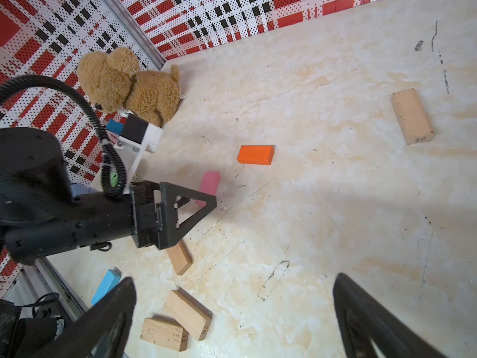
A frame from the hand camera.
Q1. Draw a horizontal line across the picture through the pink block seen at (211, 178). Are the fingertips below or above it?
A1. below

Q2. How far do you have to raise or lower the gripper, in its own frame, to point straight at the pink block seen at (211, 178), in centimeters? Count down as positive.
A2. 9.0

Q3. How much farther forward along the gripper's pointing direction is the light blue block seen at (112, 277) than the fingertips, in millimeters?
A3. 193

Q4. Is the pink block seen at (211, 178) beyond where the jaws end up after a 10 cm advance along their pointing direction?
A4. yes

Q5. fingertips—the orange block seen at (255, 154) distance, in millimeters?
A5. 271

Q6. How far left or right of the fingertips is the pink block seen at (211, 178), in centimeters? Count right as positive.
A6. -3.9

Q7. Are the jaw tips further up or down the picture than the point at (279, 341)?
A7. up

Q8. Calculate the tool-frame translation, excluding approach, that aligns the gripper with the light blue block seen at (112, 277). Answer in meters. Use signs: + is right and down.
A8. -0.224, 0.240

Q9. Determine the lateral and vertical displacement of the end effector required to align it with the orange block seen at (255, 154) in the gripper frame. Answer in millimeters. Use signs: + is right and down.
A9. 41, 37

